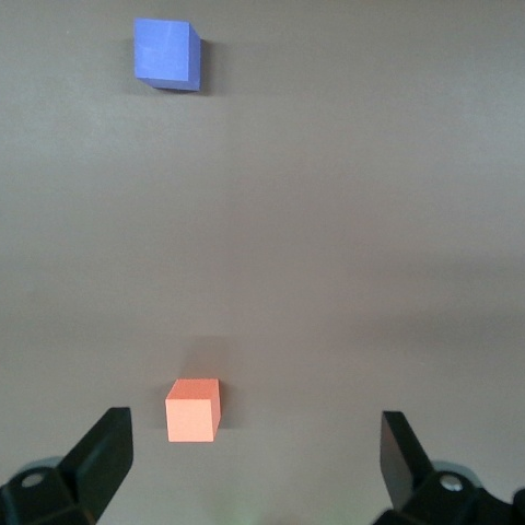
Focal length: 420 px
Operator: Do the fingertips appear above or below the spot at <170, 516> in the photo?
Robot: Above.
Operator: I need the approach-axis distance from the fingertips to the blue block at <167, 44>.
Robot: 12.9 inches.
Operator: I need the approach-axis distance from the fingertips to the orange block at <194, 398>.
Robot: 14.9 inches.
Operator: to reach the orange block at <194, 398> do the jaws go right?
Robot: No.
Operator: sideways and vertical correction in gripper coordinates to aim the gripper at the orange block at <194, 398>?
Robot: Left: 4.3 inches, then down: 6.4 inches.
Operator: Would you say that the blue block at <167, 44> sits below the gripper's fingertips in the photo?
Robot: No.
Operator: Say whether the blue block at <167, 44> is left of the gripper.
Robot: Yes.
